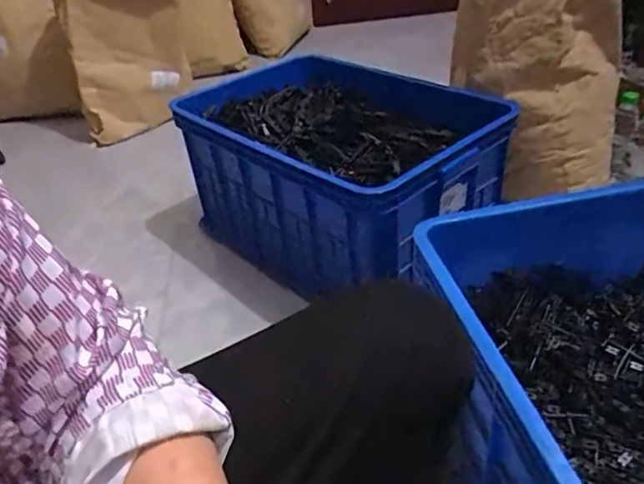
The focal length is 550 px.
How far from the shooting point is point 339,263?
89.0 cm

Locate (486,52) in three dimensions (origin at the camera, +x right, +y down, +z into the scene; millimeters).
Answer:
(323, -370, 1069)

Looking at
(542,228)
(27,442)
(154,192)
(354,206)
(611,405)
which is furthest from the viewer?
(154,192)

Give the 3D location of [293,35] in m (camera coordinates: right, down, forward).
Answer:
(-0.108, -0.775, 2.048)

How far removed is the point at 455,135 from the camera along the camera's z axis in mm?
1030

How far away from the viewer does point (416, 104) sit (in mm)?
1120

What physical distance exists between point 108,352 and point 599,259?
64.3 centimetres

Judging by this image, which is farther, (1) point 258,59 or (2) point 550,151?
(1) point 258,59

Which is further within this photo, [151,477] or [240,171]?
[240,171]

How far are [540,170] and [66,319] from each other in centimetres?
103.5

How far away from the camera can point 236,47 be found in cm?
200.1

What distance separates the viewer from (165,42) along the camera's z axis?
5.141 feet

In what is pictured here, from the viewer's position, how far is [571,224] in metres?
0.710

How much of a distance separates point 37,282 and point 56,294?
0.011 m

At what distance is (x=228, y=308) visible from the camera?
108.5cm

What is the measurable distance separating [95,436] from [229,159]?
77.1cm

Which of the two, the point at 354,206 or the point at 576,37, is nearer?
the point at 354,206

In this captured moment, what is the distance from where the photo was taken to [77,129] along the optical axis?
165.7cm

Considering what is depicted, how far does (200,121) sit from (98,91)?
749mm

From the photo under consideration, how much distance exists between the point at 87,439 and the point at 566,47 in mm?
1093

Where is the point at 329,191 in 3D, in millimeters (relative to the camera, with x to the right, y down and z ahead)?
(12, -77, 830)

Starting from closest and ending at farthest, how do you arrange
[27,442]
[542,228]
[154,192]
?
[27,442] < [542,228] < [154,192]

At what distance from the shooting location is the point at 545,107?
39.93 inches
